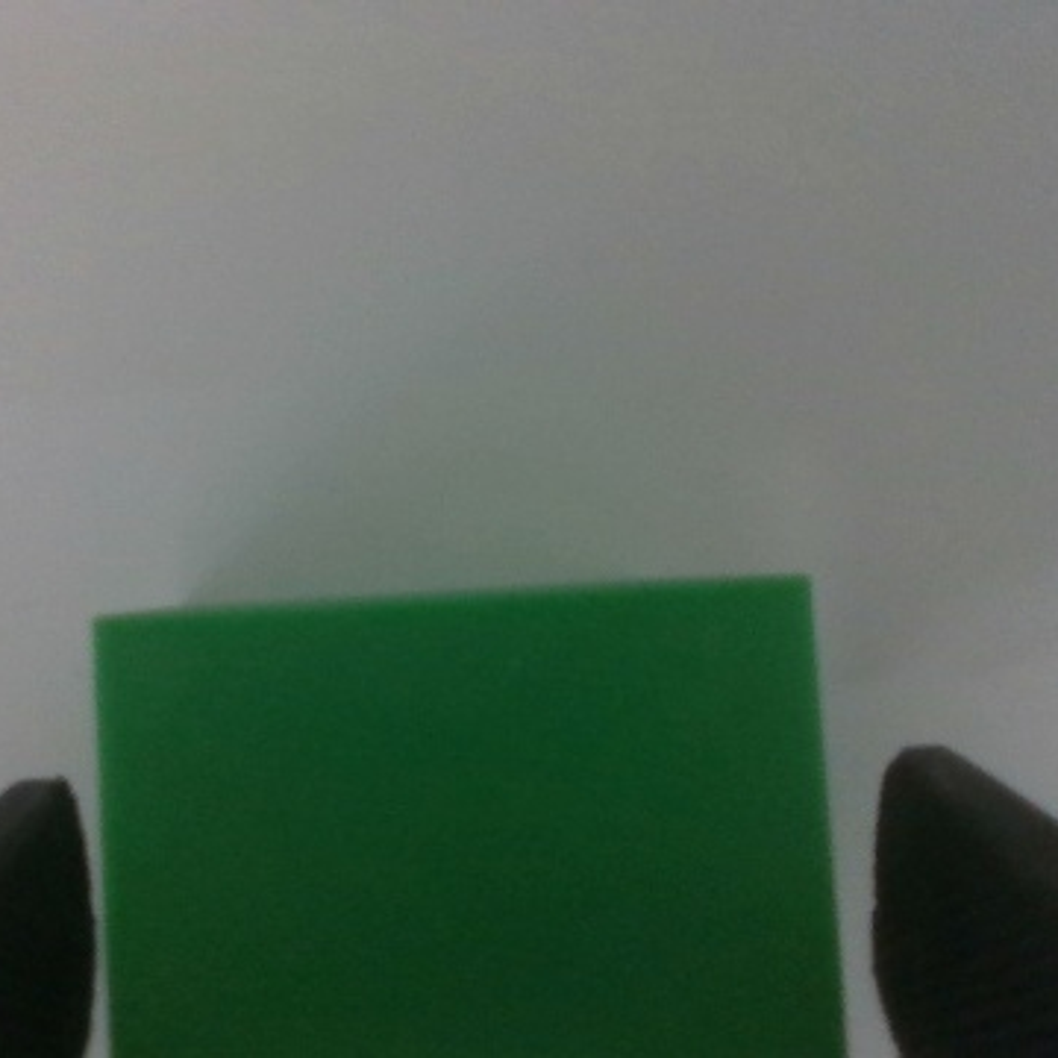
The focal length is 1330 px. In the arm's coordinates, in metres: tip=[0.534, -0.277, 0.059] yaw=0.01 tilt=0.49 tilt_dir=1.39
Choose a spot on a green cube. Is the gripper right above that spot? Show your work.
Green cube: pixel (456, 809)
Where the gripper would land: (511, 855)
Offset right in the image ≈ -0.006 m
Offset up in the image ≈ 0.006 m
Image right, in the arm's axes = (cos(yaw), sin(yaw)) = (cos(0.01), sin(0.01)) = (1.000, 0.010)
Image up, in the arm's axes = (-sin(yaw), cos(yaw)) = (-0.010, 1.000)
Move = offset right · image right + offset up · image up = -0.006 · (1.000, 0.010) + 0.006 · (-0.010, 1.000) = (-0.006, 0.006) m
Target = tip + move = (0.534, -0.277) + (-0.006, 0.006) = (0.528, -0.271) m
Distance to move = √((-0.006)² + 0.006²) = 0.008 m
Lined up (within 0.02 m)? 0.008 < 0.02, so yes
